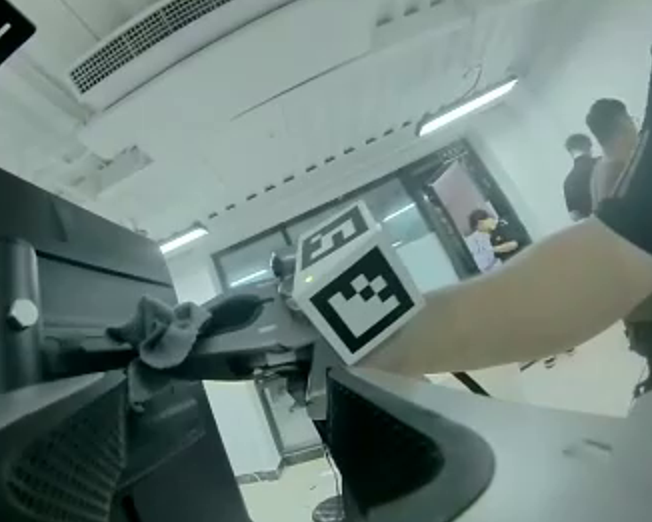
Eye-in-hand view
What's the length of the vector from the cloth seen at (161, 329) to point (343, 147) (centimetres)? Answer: Approximately 335.1cm.
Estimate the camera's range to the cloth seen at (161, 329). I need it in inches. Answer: Approximately 7.5in.
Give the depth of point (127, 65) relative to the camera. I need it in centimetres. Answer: Approximately 90.0cm.
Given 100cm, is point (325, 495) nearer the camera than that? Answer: No.
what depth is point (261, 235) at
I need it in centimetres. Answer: Approximately 377.7cm.
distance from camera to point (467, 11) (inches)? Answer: Approximately 70.3in.
